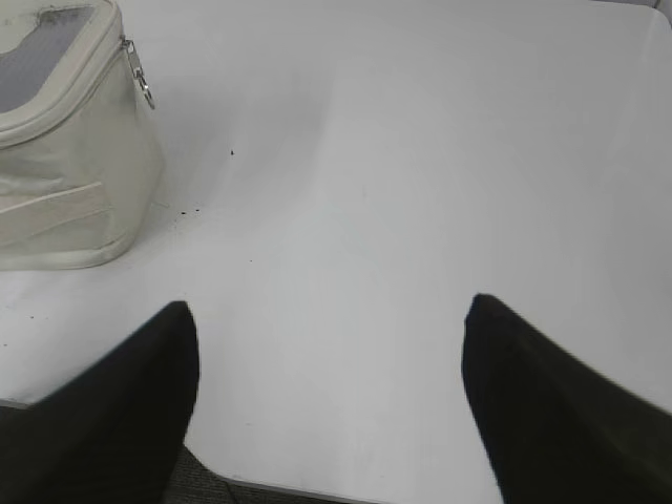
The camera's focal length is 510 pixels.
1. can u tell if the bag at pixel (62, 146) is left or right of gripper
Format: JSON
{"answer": "left"}
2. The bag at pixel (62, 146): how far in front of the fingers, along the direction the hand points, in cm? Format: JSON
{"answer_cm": 19.8}
